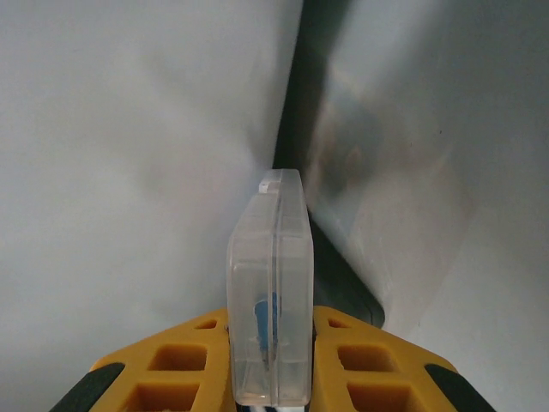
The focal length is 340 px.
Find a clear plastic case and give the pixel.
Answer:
(268, 257)

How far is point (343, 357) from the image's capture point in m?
0.066

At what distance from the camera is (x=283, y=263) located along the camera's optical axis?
0.063m

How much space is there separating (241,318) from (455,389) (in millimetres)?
39

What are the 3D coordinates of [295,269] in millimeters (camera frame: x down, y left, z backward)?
(12, -4, -64)

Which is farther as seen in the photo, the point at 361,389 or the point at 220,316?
the point at 220,316

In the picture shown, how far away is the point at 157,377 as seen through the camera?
6.0cm

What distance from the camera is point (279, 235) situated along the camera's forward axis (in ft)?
0.215

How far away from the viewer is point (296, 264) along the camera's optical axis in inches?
2.50

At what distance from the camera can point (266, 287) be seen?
0.064 m

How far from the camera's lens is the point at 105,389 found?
0.192ft

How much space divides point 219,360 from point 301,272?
25mm

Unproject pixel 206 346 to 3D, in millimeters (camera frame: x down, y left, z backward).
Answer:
(30, 14, -71)

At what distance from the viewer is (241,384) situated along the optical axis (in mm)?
67

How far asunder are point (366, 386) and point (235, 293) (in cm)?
2.8
